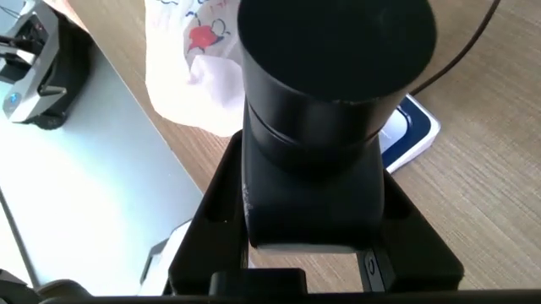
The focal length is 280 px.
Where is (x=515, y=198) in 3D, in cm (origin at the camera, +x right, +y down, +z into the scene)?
(22.0, 4.4, 24.3)

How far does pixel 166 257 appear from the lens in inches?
39.47

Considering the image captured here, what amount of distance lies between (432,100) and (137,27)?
1.509 feet

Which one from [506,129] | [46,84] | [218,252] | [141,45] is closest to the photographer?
[218,252]

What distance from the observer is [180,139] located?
0.399m

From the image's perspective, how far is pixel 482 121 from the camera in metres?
0.259

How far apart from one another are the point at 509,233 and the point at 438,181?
0.069 meters

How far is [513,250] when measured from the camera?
23.9 cm

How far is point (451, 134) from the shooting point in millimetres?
270

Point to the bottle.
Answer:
(339, 84)

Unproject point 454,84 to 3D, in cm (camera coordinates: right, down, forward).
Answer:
(18.6, -6.5, 27.3)

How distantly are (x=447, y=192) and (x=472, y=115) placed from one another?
79mm

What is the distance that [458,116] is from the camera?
0.268 metres

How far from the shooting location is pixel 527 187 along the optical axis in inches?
9.40

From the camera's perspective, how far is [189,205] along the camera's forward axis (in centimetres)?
121.3

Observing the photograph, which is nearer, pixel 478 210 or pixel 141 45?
pixel 478 210

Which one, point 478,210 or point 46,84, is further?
point 46,84

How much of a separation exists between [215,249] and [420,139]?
201mm
